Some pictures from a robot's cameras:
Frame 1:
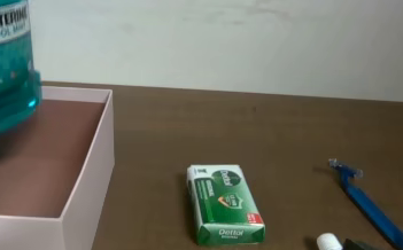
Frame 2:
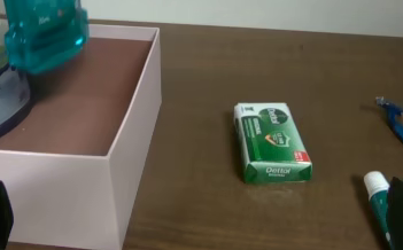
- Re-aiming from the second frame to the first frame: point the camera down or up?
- Up.
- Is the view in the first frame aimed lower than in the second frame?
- No.
